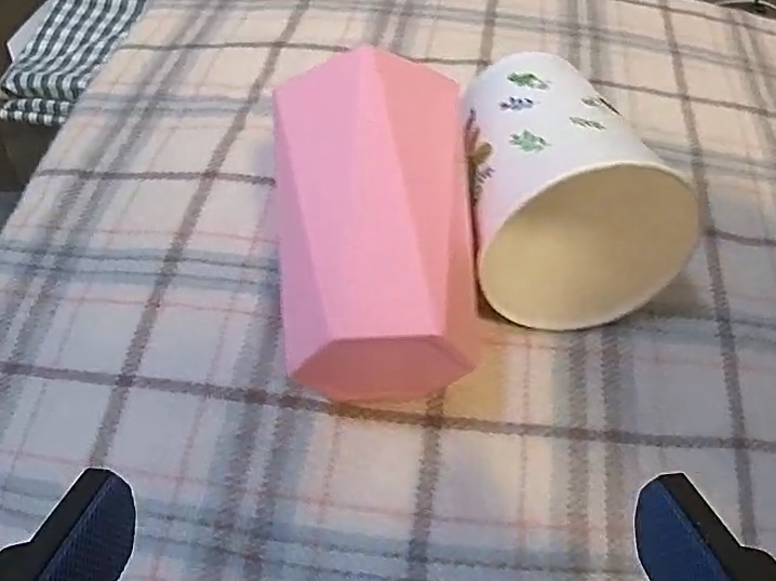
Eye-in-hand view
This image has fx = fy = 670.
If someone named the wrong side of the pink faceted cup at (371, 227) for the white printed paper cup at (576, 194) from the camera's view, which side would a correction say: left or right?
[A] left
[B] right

[B]

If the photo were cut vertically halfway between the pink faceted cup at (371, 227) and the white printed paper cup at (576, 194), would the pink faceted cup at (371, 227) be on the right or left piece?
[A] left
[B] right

[A]

